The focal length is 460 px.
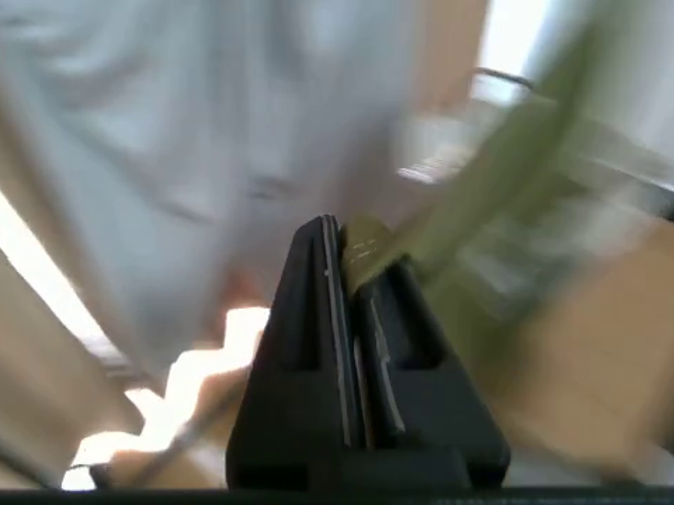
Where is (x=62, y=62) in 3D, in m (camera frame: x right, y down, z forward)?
(-0.289, -0.201, 0.457)

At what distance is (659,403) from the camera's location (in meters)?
1.040

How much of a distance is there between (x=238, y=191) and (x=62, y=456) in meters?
0.696

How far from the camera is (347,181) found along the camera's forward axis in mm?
626

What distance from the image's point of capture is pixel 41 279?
642 mm

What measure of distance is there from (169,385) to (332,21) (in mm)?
853

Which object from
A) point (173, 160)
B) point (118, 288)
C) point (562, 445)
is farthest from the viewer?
point (562, 445)

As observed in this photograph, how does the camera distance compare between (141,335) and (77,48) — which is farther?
(141,335)

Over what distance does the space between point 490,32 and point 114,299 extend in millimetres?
1203

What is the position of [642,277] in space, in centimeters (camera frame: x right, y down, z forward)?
(83.0, 6.7, 129.5)

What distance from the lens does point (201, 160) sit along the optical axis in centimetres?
57.0

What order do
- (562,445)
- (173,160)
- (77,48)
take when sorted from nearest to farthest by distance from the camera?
(77,48) → (173,160) → (562,445)

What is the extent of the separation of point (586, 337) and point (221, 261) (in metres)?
0.939

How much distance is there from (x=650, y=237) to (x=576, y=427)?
0.680 m

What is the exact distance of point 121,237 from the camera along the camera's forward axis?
658 millimetres

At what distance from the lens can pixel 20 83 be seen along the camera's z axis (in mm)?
479

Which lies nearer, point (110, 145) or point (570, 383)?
point (110, 145)

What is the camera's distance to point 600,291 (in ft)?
4.151

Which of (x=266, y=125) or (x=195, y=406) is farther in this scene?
(x=195, y=406)

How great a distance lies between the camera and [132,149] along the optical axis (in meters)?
0.542

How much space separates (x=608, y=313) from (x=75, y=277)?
1234 mm

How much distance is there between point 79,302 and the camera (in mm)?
704

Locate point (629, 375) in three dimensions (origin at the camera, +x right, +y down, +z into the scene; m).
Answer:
(0.669, 0.282, 1.087)
